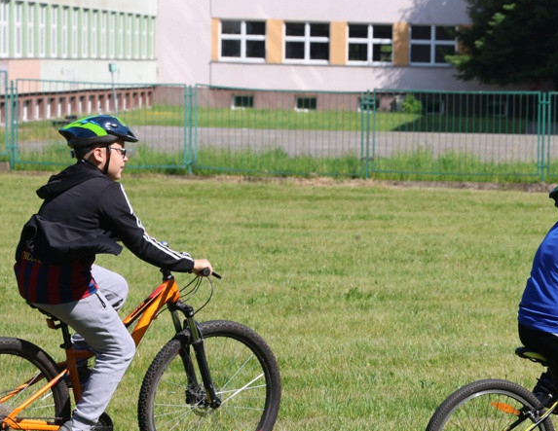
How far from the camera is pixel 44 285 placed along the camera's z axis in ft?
47.6

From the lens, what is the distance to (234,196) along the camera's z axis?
49.4 metres

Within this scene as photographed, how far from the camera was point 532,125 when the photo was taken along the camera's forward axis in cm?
5831

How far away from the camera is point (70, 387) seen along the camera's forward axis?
1511cm

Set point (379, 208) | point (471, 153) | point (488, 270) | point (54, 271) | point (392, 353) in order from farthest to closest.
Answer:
point (471, 153) > point (379, 208) > point (488, 270) > point (392, 353) > point (54, 271)

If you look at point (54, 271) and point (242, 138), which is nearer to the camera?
point (54, 271)

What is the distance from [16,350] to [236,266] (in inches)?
675

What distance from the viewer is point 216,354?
16.3 m

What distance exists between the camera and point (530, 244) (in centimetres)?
3604

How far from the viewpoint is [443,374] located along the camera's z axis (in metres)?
20.9

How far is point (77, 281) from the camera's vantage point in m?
14.6

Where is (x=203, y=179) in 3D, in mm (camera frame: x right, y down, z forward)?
(-1334, -633, 55307)

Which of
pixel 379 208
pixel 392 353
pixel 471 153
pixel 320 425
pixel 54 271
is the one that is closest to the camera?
pixel 54 271

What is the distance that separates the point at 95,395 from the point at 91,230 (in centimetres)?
83

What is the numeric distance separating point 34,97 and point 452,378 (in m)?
45.5

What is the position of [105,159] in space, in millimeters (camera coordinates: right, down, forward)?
(-816, -266, 14839)

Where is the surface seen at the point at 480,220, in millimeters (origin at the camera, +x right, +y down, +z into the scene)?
(2716, 65, 42327)

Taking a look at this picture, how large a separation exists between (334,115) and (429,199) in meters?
9.16

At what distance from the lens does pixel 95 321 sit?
14.7m

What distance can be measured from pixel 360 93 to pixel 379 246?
801 inches

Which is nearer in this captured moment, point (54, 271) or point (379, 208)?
point (54, 271)

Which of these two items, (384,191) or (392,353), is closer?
(392,353)

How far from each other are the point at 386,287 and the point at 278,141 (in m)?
28.6
